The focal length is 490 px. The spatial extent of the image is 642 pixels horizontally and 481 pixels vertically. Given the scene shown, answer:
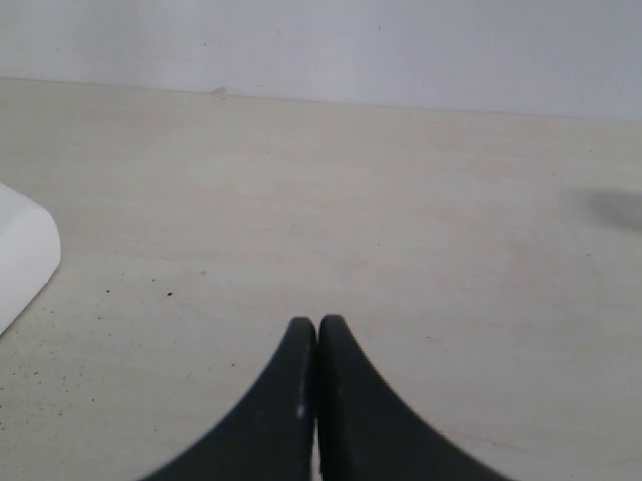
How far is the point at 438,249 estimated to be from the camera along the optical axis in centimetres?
42.4

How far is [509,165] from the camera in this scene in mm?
550

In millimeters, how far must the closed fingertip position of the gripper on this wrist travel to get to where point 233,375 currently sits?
210

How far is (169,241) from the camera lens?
42.6 cm

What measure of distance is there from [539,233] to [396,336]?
18.9 centimetres

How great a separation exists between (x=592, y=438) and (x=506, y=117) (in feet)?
1.531

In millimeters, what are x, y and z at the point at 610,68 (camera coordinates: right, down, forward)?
(350, -183, 600)

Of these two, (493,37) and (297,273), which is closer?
(297,273)

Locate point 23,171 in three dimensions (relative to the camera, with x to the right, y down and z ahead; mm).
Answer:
(-306, -51, 516)

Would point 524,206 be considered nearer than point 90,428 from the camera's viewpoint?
No

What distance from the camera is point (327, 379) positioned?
8.9 cm

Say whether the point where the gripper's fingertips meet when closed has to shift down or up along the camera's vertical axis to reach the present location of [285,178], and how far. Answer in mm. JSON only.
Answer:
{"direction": "up", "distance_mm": 76}

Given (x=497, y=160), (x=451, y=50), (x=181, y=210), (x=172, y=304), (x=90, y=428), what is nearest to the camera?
(x=90, y=428)

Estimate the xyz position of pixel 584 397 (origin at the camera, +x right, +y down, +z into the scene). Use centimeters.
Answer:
(16.2, 10.8, 30.6)

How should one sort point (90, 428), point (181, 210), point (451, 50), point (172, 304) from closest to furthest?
point (90, 428), point (172, 304), point (181, 210), point (451, 50)

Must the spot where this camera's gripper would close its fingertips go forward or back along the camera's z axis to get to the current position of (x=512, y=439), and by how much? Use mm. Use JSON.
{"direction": "forward", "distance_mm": 161}

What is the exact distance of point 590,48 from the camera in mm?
589

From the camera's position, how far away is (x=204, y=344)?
33.3cm

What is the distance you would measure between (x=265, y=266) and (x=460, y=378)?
17.1 centimetres

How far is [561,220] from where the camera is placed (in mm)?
462

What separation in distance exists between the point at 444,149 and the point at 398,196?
0.411 ft

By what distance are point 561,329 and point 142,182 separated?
398mm

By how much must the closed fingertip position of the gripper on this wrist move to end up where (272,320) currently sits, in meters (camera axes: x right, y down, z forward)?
(-0.033, 0.039, 0.231)

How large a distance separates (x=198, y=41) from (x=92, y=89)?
0.589ft

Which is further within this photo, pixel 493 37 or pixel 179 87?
pixel 179 87

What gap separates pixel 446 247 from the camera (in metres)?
0.425

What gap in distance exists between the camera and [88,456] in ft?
0.881
